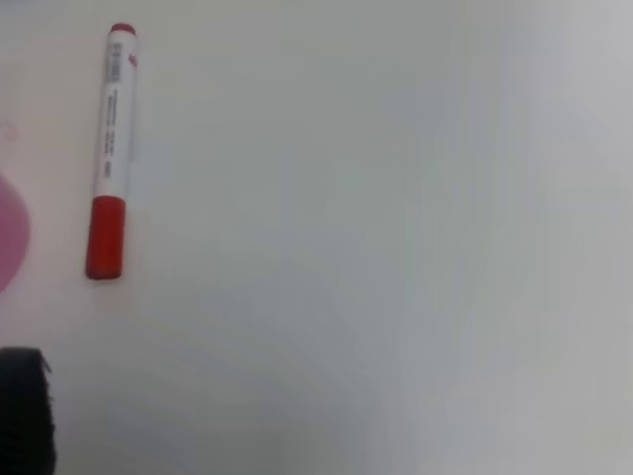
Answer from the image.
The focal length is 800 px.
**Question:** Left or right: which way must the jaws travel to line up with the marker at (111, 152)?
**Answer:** The lateral correction needed for the marker at (111, 152) is to the left.

